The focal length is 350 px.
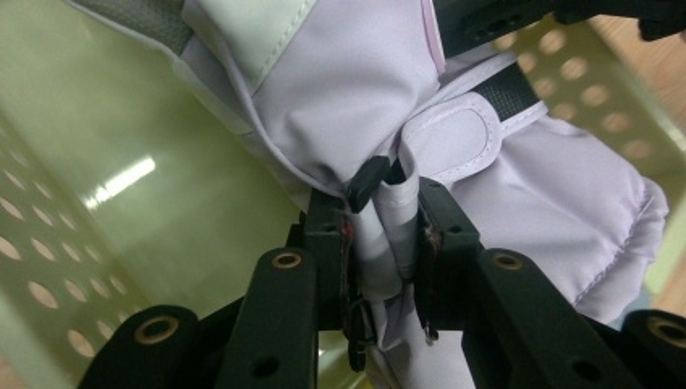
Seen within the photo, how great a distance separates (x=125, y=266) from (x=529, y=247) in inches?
5.99

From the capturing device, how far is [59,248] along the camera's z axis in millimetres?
113

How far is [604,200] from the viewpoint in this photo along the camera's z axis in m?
0.106

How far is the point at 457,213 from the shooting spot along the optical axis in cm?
8.0

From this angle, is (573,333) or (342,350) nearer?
(573,333)

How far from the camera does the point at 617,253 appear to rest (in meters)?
0.107

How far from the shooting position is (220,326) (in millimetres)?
68

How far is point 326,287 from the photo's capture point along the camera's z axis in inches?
3.12

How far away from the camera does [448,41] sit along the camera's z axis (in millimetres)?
109

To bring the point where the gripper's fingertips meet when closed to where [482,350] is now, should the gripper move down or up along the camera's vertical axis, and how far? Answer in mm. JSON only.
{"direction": "down", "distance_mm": 23}

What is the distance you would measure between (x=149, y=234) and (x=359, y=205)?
0.114 meters

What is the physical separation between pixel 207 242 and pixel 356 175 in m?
0.103

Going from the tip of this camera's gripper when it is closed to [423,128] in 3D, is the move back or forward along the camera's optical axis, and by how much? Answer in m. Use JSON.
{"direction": "back", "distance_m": 0.020}

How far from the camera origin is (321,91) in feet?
0.252

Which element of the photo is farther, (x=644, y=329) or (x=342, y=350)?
(x=342, y=350)

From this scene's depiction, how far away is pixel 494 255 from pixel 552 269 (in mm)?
40

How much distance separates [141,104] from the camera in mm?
164

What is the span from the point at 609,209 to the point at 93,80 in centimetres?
21.1

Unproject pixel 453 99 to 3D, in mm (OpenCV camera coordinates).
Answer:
(31, -26, 97)

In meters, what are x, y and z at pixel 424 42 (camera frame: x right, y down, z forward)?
(0.020, -0.038, 0.087)

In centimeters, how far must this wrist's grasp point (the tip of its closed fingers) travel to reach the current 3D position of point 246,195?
7.8

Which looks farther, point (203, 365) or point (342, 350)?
point (342, 350)

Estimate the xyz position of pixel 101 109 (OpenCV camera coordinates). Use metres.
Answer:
(-0.110, -0.039, 0.158)

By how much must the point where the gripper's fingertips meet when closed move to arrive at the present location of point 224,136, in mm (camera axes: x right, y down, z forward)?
(-67, -36, 57)

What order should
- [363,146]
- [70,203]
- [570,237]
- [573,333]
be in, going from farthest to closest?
[70,203] > [570,237] > [363,146] > [573,333]

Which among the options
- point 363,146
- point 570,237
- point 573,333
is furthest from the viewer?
point 570,237
